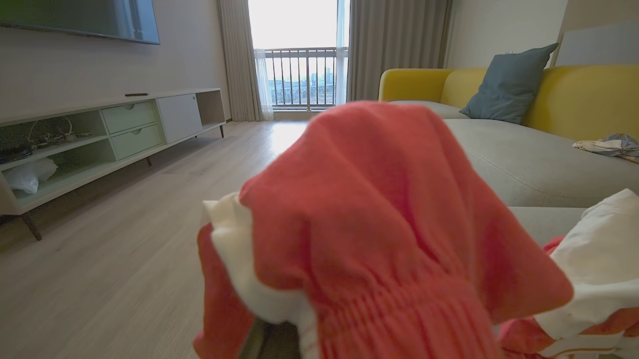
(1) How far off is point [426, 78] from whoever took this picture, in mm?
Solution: 2441 millimeters
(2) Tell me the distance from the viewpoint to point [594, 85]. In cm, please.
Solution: 94.6 centimeters
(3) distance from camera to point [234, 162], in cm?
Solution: 188.8 centimeters
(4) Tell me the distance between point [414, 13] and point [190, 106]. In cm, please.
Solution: 282.8 centimeters
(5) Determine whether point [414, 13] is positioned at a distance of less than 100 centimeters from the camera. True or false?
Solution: False
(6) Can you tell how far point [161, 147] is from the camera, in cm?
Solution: 167.9 centimeters
